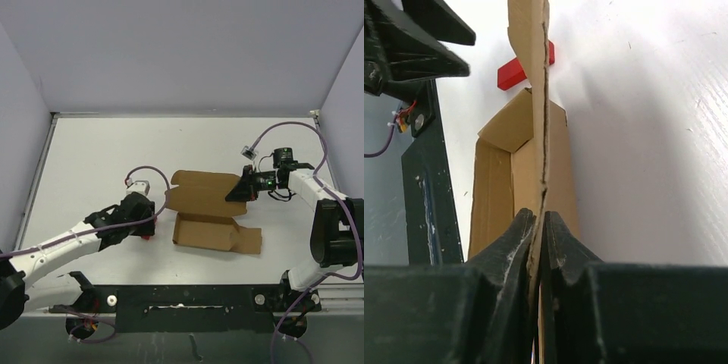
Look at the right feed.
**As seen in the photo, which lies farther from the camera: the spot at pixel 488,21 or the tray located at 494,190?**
Probably the spot at pixel 488,21.

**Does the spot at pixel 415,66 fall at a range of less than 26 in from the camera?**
Yep

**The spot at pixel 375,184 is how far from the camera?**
That's 639 mm.

